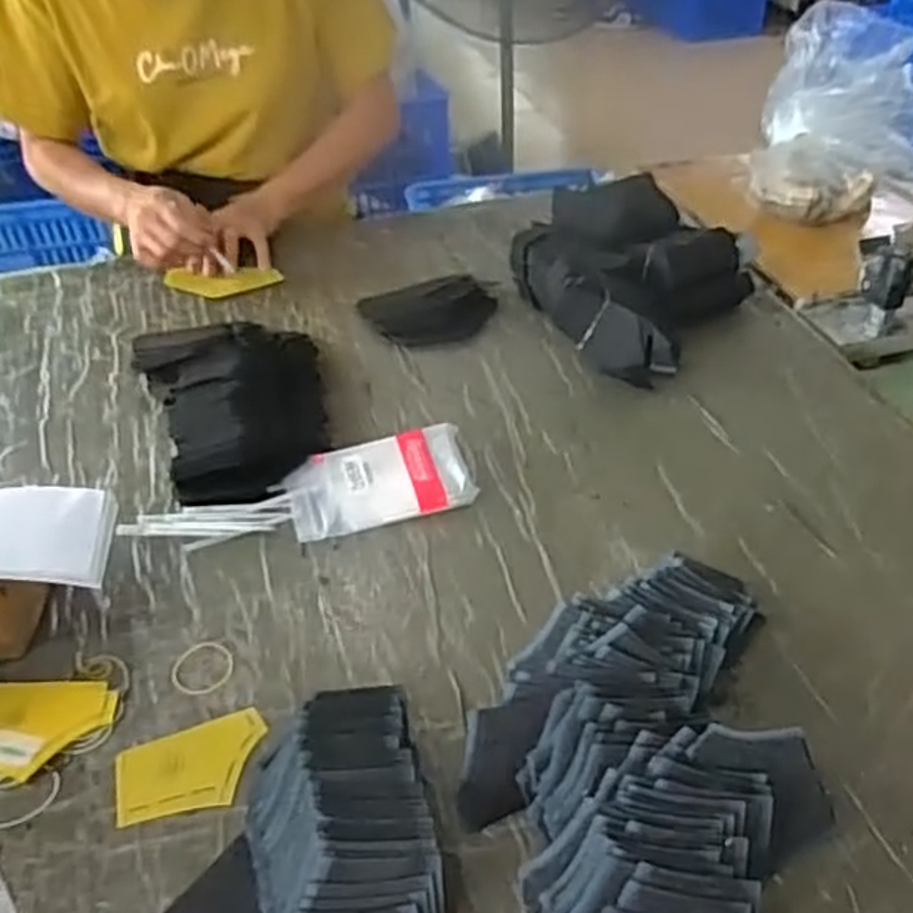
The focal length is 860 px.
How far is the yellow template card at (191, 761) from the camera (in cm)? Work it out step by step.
Opposite edges: (113, 782), (267, 731)
Real size ~ 11.9 cm
Size in the image = sqrt((267 - 113)**2 + (782 - 731)**2) = 162 px
Depth = focal length * real size / size in the image = 860 * 11.9 / 162 = 63.2 cm
